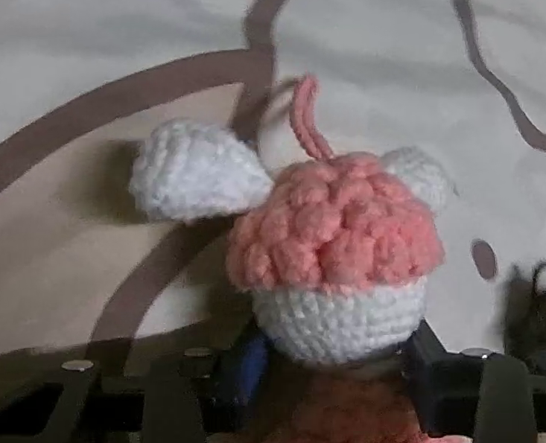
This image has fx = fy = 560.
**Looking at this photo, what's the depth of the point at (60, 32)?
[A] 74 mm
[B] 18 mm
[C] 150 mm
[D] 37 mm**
C

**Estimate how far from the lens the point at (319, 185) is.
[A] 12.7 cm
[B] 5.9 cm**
A

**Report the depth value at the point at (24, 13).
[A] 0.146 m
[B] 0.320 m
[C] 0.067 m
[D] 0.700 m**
A

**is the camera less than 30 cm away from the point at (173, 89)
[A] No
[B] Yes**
B

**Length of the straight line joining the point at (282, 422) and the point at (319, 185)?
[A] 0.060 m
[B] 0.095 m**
A

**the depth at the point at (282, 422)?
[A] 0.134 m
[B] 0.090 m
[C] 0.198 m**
A

